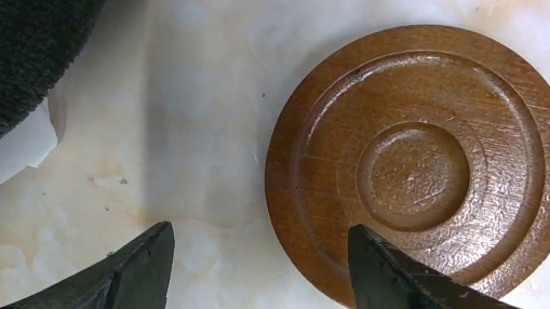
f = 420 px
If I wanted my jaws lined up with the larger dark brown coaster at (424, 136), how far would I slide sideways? Right by 5.9 cm.
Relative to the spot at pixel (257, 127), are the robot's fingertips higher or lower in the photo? Lower.
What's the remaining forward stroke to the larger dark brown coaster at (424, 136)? 3.0 cm.
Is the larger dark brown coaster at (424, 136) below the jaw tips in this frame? No.
